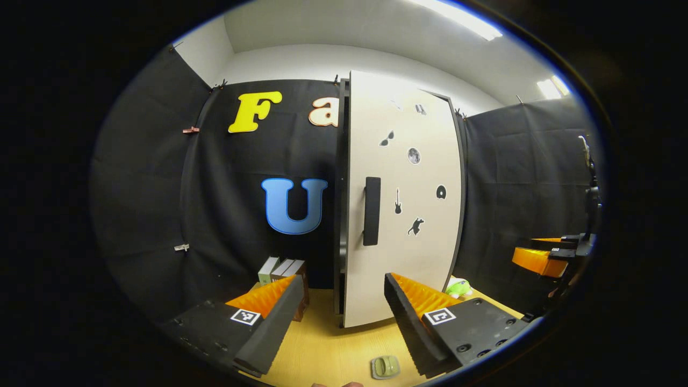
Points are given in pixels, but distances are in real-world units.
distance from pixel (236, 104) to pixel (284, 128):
38.4 cm
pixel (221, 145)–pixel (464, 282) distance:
147.0 cm
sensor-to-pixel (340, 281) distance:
44.4 cm
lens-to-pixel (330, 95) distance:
87.8 cm
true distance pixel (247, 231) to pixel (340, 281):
58.5 cm
